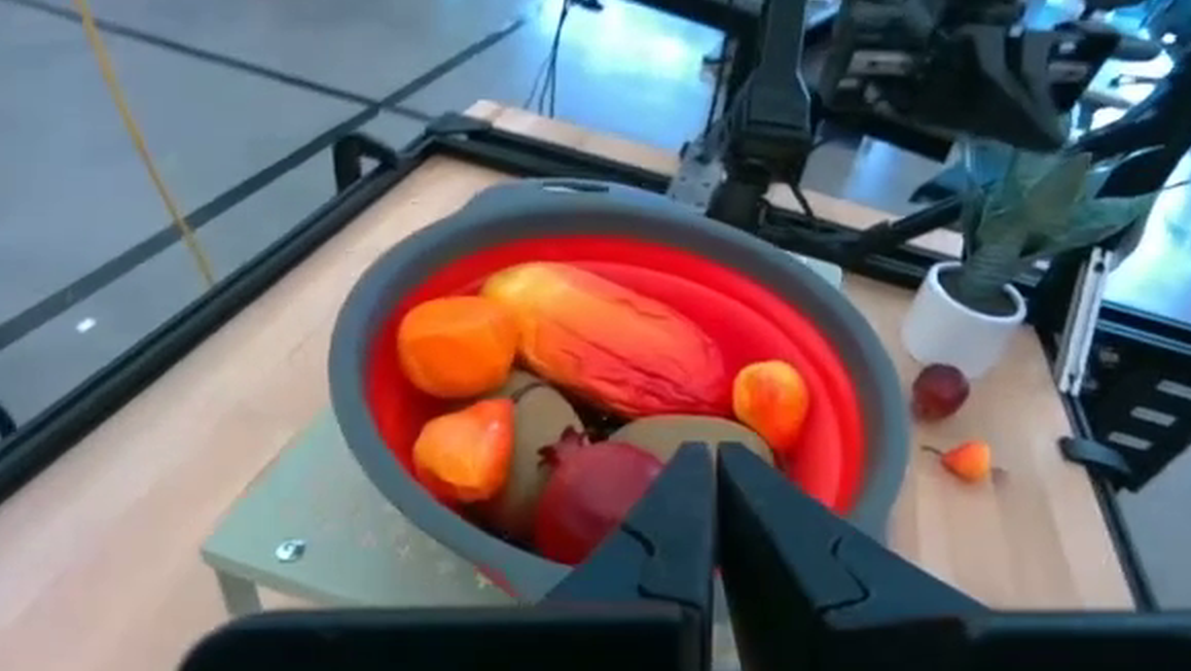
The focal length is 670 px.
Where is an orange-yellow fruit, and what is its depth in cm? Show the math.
Position in the image: (772, 400)
Edge pixels: (739, 371), (801, 422)
Apparent size = sqrt((801 - 739)^2 + (422 - 371)^2) = 80 px
True size: about 3.2 cm
Distance from the camera = focal length * true size / apparent size = 670 * 3.2 / 80 = 26.8 cm
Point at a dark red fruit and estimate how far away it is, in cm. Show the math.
Position in the image: (941, 390)
Edge pixels: (940, 365), (940, 418)
Apparent size = 418 - 365 = 53 px
True size: about 4.7 cm
Distance from the camera = focal length * true size / apparent size = 670 * 4.7 / 53 = 59.4 cm
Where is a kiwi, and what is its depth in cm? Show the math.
Position in the image: (657, 433)
Edge pixels: (611, 436), (762, 439)
Apparent size = sqrt((762 - 611)^2 + (439 - 436)^2) = 151 px
True size: about 5.8 cm
Distance from the camera = focal length * true size / apparent size = 670 * 5.8 / 151 = 25.7 cm
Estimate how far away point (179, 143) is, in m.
2.335
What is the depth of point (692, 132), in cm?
282.6
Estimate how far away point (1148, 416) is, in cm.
76.9
